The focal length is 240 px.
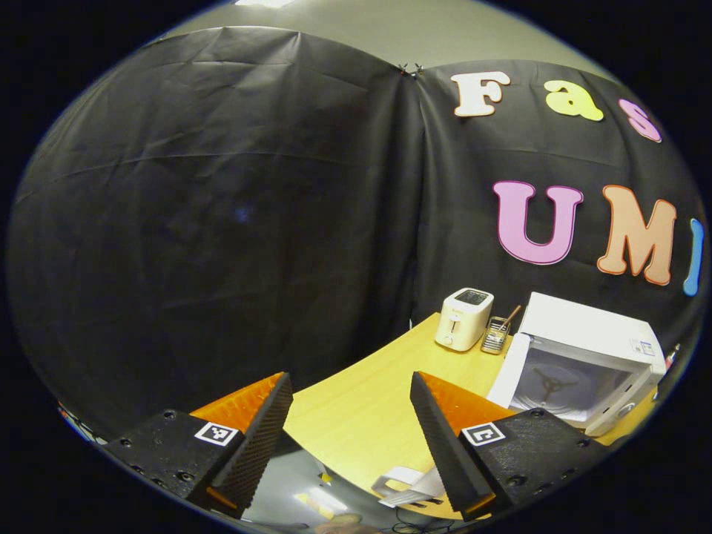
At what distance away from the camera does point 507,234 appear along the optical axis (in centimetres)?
69.0

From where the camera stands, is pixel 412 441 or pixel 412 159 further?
pixel 412 159

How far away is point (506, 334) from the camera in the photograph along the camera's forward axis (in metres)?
0.59

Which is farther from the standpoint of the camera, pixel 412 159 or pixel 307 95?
pixel 412 159

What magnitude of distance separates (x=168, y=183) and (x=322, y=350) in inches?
26.02

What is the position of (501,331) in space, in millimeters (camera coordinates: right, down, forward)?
(447, 219, 602)

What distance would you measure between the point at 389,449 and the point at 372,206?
0.73 meters

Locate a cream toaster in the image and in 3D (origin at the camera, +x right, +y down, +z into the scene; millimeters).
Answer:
(466,319), at (307, 163, 595)

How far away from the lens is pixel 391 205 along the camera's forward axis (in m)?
0.82

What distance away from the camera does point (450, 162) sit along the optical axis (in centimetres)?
79.4

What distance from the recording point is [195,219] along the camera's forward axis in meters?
0.41

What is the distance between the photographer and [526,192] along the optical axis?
603mm

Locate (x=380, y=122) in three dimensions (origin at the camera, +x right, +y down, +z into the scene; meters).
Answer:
(0.087, -0.581, 0.693)

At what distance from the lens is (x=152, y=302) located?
1.186 feet

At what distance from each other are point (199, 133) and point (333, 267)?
1.785 feet

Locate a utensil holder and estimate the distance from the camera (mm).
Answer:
(495, 335), 605 mm

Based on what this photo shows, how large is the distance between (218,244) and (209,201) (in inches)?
4.35

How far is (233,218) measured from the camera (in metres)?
0.47

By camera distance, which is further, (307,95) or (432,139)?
(432,139)

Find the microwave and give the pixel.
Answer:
(584, 357)
